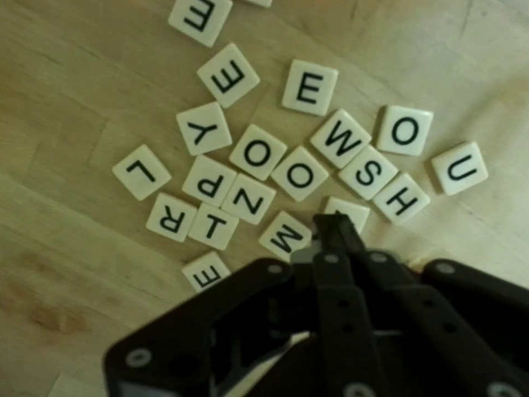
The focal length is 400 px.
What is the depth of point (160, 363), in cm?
8.4
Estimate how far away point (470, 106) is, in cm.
16.6
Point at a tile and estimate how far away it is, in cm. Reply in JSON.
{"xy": [229, 78], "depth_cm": 16.0}
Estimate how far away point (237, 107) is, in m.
0.167
